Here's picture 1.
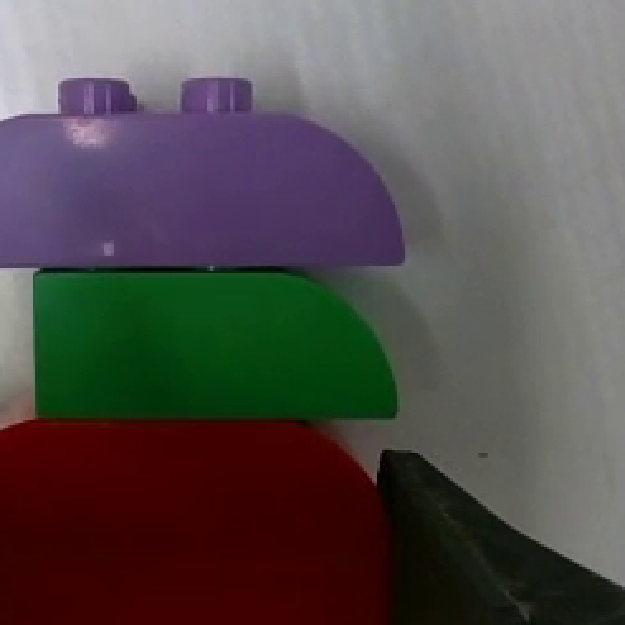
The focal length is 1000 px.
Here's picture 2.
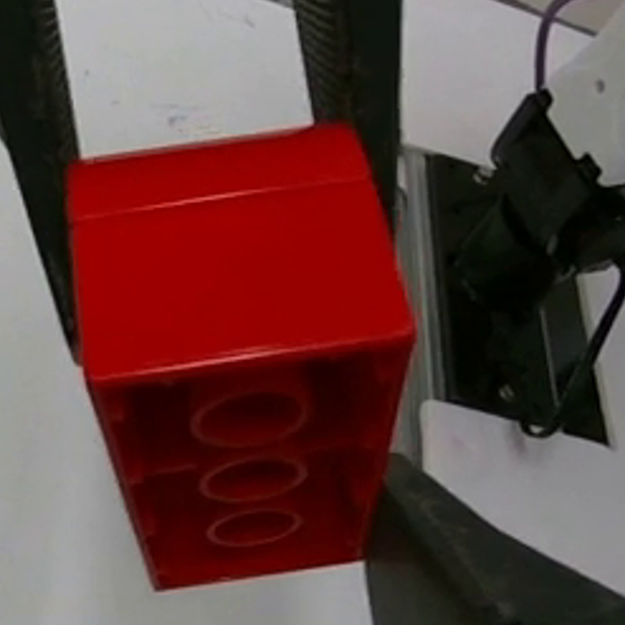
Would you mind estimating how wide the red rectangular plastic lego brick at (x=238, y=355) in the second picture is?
3.2 centimeters.

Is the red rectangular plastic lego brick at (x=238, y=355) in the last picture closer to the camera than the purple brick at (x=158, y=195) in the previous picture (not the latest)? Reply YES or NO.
YES.

